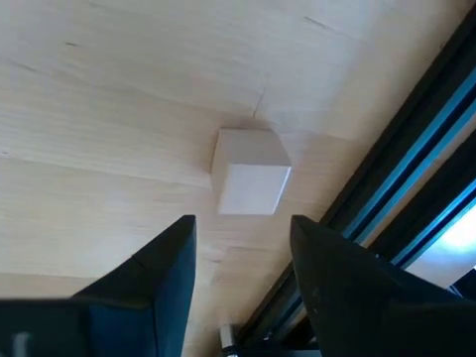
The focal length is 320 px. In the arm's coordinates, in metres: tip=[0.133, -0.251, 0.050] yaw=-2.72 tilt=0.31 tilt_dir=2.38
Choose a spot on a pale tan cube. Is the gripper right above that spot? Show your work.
Pale tan cube: pixel (251, 173)
Where the gripper would land: (229, 171)
Gap right in the picture ≈ 0.009 m
Gap up in the picture ≈ -0.002 m
Picture right, in the arm's axes = (cos(yaw), sin(yaw)) = (cos(-2.72), sin(-2.72)) = (-0.912, -0.409)
Picture up, in the arm's axes = (-sin(yaw), cos(yaw)) = (0.409, -0.912)
Move = gap right × picture right + gap up × picture up = 0.009 × (-0.912, -0.409) + (-0.002) × (0.409, -0.912) = (-0.009, -0.002) m
Target = tip + move = (0.133, -0.251) + (-0.009, -0.002) = (0.124, -0.253) m
Length of the move = √((-0.009)² + (-0.002)²) = 0.009 m
Lined up (within 0.02 m)? 0.009 < 0.02, so yes
